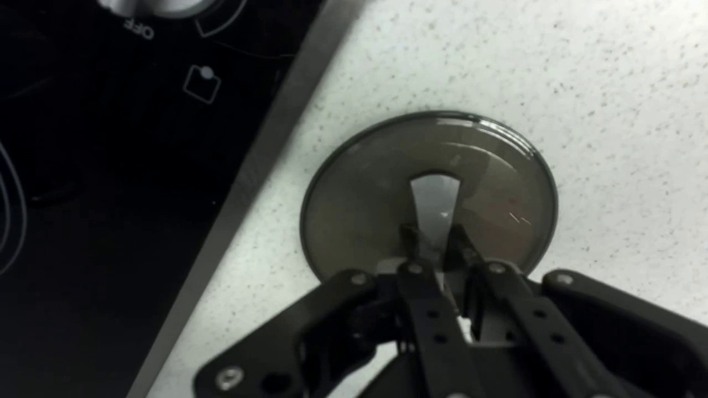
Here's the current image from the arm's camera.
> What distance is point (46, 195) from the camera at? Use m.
0.167 m
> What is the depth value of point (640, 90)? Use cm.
15.0 cm
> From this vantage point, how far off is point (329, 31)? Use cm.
13.4 cm
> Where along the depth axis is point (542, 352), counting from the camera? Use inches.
3.3 in
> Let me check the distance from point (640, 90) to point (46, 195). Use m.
0.236 m
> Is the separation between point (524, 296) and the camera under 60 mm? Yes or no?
No
